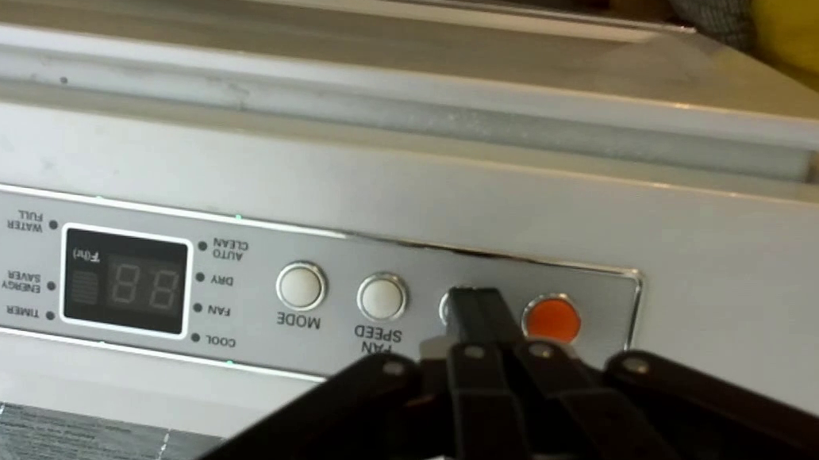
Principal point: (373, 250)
**Where in 3D space is the dark display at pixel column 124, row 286, relative to the camera? Use the camera axes x right, y down, z forward and give the answer in inches.**
(-3.2, 0.4, 7.4)

**I need the 3D location of the orange button in the camera's coordinate frame (x right, y down, z forward). What is it in inches?**
(2.1, 0.8, 7.0)

